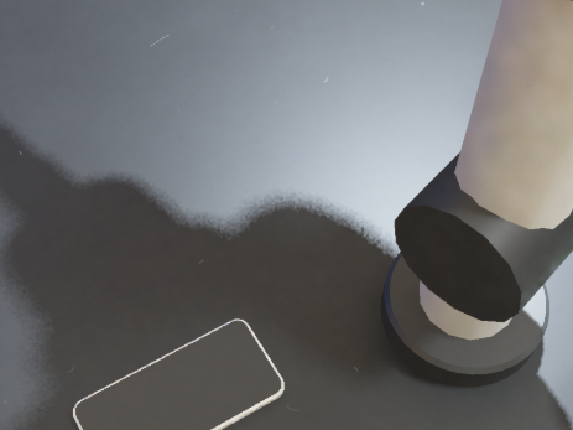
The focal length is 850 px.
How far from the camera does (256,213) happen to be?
77.2 centimetres

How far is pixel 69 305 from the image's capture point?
720 millimetres

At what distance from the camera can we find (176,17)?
899mm

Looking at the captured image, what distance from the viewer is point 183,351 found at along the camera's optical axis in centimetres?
69.0

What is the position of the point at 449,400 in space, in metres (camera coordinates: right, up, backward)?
(0.131, -0.149, -0.679)

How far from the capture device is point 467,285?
57.0 centimetres

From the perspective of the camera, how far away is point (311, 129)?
82.3 cm

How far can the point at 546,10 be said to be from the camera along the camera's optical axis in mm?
398

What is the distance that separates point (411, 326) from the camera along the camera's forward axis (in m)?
0.675

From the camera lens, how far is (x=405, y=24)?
89.7 cm
